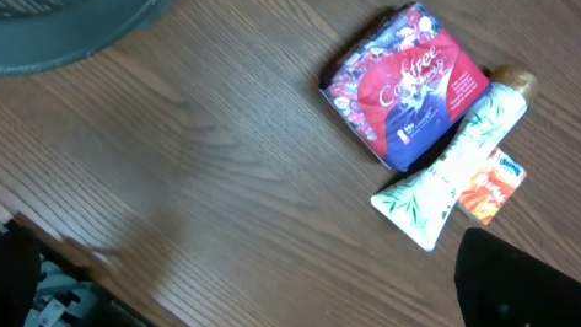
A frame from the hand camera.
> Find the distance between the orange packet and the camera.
Approximately 42.5 centimeters.
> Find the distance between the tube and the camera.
Approximately 40.3 centimeters.
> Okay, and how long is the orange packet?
Approximately 7.3 centimeters.
